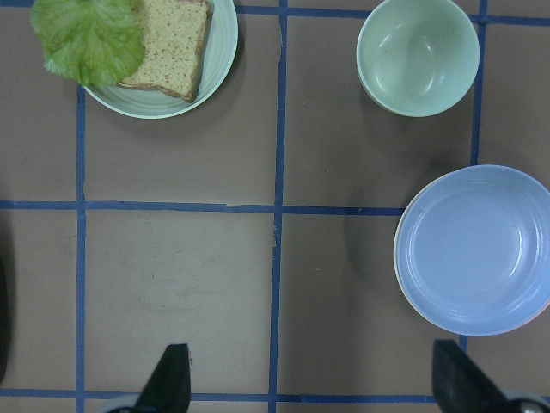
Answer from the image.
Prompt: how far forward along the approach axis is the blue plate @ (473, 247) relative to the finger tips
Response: 0.331 m forward.

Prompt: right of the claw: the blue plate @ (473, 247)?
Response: yes

